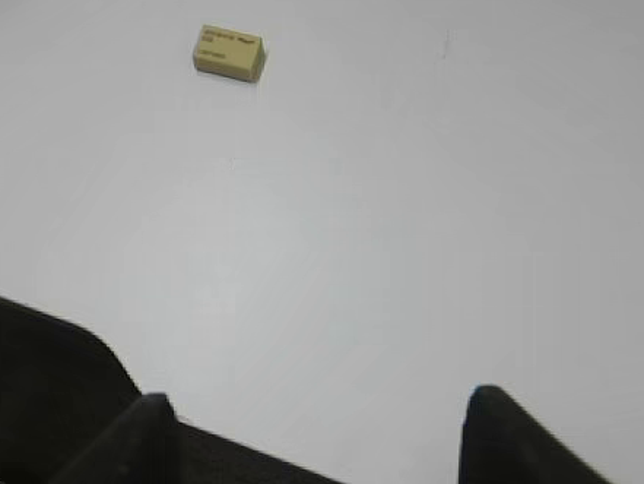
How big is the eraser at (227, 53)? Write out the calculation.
Real size: about 3.4 cm
Edge pixels: (196, 46), (263, 61)
Apparent size = sqrt((263 - 196)^2 + (61 - 46)^2) = 69 px
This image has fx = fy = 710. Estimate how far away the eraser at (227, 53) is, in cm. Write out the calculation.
Distance = focal length * real size / apparent size = 710 * 3.4 / 69 = 35.0 cm
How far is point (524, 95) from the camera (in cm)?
36.7
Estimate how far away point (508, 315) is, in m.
0.326
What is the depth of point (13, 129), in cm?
35.8
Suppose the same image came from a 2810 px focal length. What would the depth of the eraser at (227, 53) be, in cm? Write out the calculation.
Distance = focal length * real size / apparent size = 2810 * 3.4 / 69 = 138.5 cm
